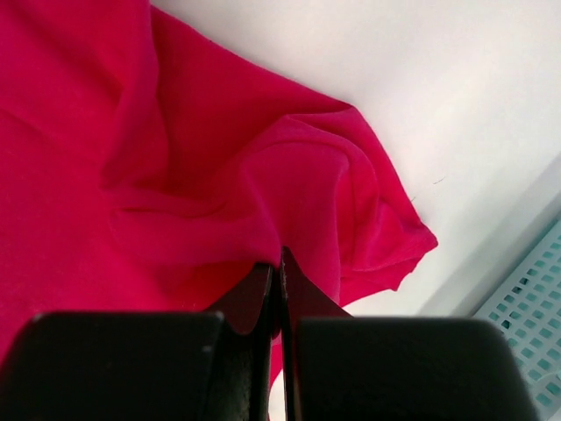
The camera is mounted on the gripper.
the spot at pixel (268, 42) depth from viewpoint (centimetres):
17
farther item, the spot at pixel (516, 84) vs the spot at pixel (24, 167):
spot at pixel (516, 84)
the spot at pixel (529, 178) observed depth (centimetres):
29
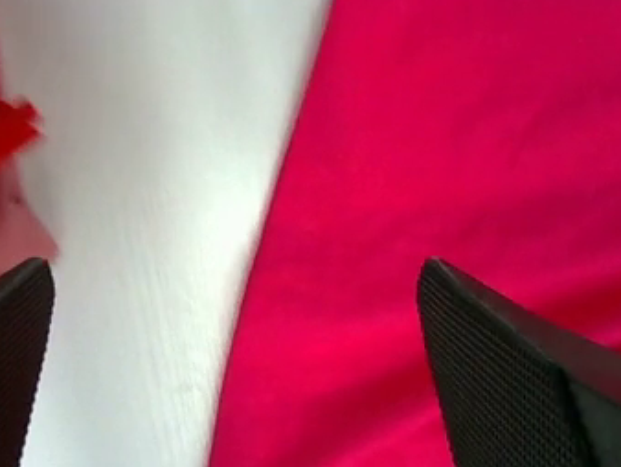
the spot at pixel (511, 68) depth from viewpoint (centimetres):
27
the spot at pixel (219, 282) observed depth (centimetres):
29
